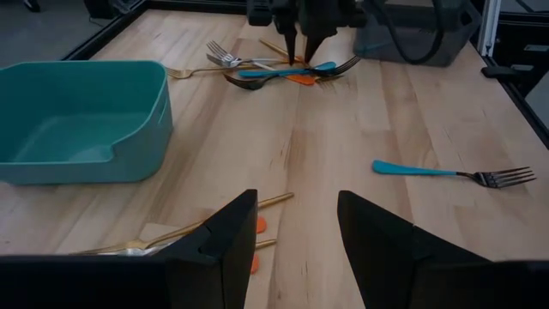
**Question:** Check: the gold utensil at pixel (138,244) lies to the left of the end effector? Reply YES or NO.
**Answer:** YES

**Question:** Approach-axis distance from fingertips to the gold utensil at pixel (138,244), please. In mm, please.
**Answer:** 124 mm

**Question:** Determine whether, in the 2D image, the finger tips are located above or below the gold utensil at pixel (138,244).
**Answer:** above

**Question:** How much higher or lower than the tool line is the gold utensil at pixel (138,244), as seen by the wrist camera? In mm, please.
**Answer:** 114 mm down

